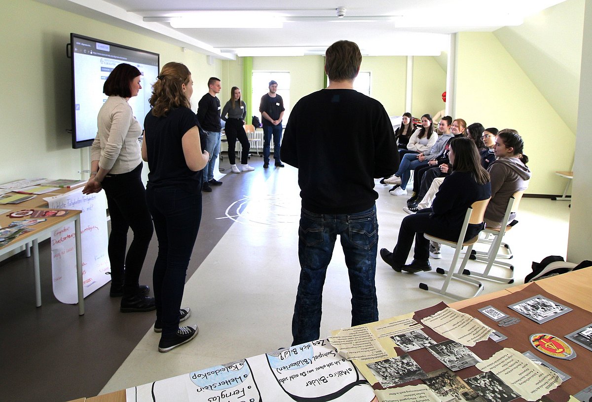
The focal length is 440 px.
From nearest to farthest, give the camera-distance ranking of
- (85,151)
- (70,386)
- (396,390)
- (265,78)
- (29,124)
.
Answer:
(396,390) < (70,386) < (29,124) < (85,151) < (265,78)

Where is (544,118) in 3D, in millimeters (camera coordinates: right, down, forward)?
(3666, -1217, 6445)

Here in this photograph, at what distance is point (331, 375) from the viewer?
1.02 m

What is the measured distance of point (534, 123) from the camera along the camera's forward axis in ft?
21.3

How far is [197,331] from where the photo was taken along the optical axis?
2531 mm

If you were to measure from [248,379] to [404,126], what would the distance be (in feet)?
23.1

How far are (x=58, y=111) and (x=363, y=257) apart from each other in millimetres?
3885

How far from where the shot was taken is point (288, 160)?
6.30 ft

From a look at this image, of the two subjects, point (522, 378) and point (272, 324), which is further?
point (272, 324)

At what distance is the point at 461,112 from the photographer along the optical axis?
22.4ft

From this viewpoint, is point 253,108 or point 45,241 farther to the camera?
point 253,108

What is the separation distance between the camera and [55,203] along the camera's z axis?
282cm

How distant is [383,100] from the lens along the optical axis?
37.1 ft

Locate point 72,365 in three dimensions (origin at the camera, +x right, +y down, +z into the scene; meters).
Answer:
(-1.14, 0.84, 2.23)

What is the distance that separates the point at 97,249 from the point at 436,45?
7.84 metres

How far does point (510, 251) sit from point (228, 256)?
102 inches

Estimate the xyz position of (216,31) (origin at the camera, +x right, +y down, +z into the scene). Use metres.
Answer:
(-1.24, -2.65, 6.83)

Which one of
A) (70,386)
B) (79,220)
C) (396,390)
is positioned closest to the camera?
(396,390)

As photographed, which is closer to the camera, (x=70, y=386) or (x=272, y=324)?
(x=70, y=386)

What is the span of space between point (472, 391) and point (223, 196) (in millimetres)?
5520

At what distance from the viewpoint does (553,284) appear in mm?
1567

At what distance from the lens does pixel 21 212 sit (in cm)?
254

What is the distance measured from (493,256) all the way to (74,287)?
10.0 ft
